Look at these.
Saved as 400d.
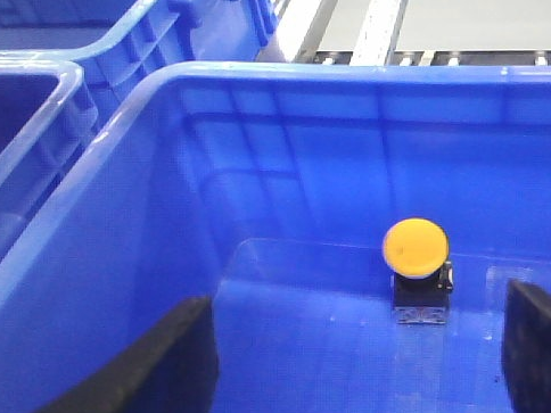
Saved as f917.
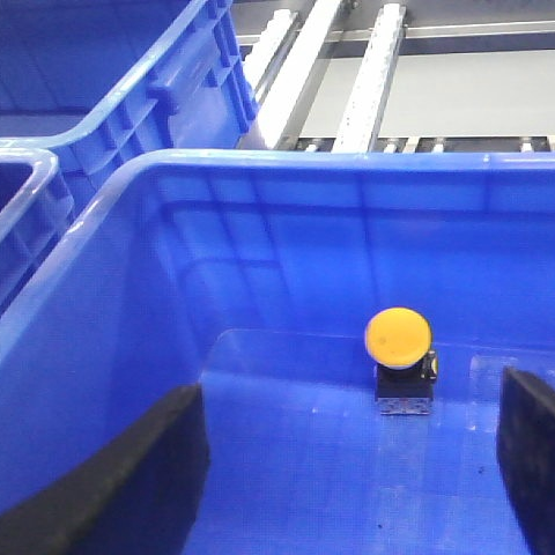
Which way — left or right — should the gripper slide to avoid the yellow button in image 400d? left
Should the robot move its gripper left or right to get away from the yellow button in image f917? left
